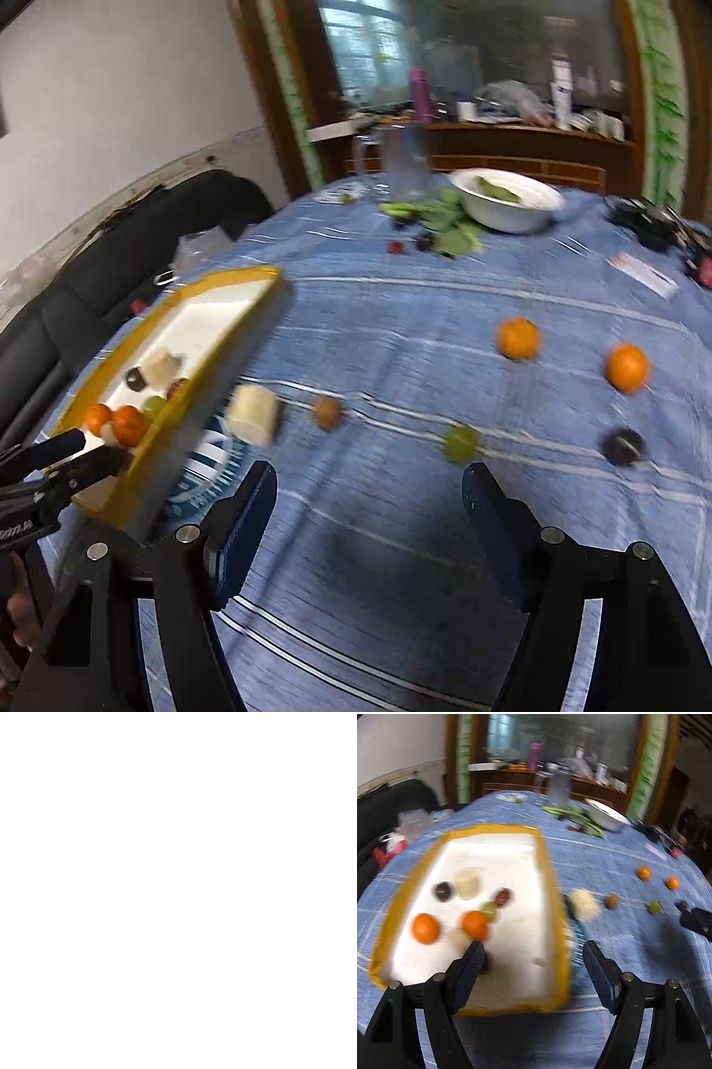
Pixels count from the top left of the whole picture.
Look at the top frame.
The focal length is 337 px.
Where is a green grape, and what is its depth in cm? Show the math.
Location: (462, 442)
Opposite edges: (443, 444), (477, 444)
Size in the image = 477 - 443 = 34 px
Real size ≈ 1.9 cm
Distance = focal length · real size / size in the image = 337 · 1.9 / 34 = 18.8 cm
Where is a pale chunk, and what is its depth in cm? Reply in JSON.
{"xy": [253, 413], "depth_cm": 21.6}
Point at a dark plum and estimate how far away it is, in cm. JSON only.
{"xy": [623, 445], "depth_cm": 15.1}
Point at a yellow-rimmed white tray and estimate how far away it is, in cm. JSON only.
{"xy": [242, 334], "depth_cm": 27.6}
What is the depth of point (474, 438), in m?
0.180
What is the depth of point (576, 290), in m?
0.271
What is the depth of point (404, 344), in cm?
27.1
